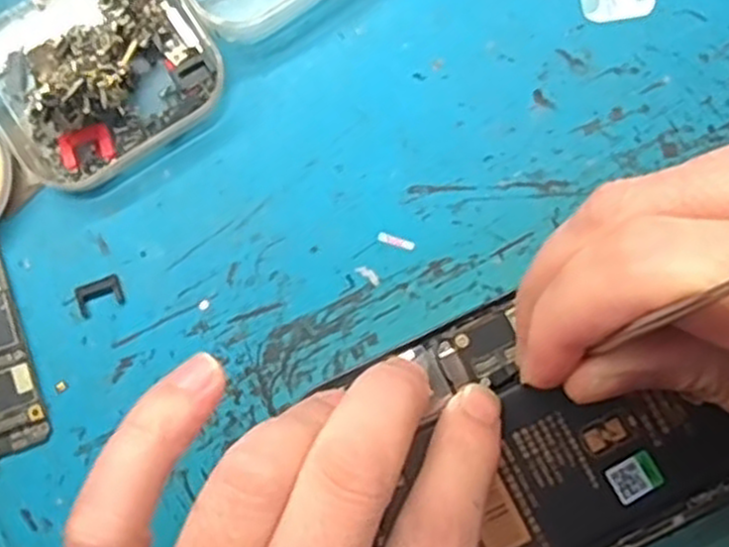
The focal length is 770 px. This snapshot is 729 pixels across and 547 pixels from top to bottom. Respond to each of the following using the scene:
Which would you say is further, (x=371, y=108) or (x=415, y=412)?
(x=371, y=108)

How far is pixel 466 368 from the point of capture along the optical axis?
212 mm

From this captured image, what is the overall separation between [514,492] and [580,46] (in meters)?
0.127

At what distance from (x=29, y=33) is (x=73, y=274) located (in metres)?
0.072

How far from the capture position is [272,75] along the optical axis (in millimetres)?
222

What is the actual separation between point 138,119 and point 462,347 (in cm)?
11.1

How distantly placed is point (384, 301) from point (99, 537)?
10.0 cm

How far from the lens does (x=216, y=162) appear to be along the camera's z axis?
0.717ft

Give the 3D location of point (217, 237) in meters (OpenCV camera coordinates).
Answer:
(-0.042, -0.011, 0.216)

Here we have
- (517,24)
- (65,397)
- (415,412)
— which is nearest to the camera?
(415,412)

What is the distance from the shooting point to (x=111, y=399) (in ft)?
0.687

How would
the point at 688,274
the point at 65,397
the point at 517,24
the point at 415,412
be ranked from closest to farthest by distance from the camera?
the point at 688,274, the point at 415,412, the point at 65,397, the point at 517,24

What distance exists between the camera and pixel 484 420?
199mm

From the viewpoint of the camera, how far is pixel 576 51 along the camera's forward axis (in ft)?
0.752

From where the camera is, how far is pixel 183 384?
0.536ft

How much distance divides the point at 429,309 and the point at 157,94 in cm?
9.9

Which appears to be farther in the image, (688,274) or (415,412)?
(415,412)

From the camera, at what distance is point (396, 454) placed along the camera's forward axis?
0.548 ft

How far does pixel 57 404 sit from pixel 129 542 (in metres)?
0.071

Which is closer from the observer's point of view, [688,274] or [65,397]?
[688,274]

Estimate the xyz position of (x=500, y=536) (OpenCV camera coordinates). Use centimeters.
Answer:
(3.4, 6.7, 20.7)

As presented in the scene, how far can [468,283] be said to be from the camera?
22.0cm

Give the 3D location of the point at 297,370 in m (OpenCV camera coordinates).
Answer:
(-0.019, 0.026, 0.214)
